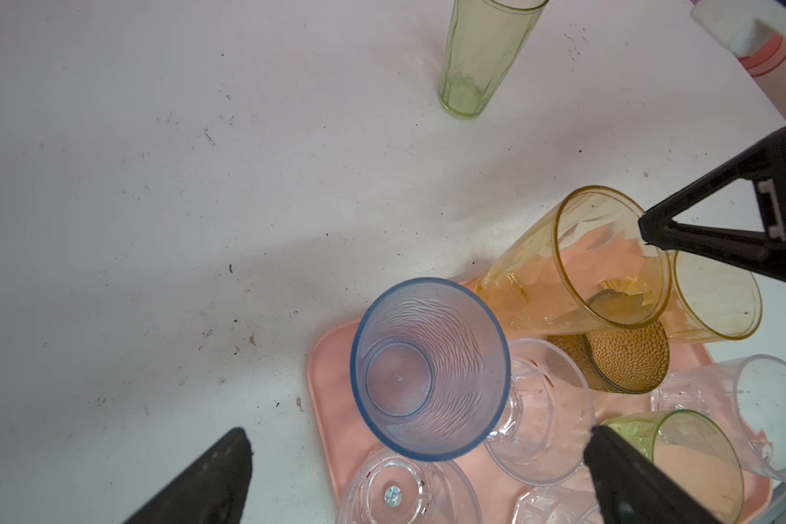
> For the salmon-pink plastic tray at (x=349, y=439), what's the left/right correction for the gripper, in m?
0.054 left
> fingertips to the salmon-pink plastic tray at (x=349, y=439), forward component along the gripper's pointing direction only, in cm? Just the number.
12.6
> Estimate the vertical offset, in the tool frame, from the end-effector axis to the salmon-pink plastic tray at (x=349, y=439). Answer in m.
0.164 down
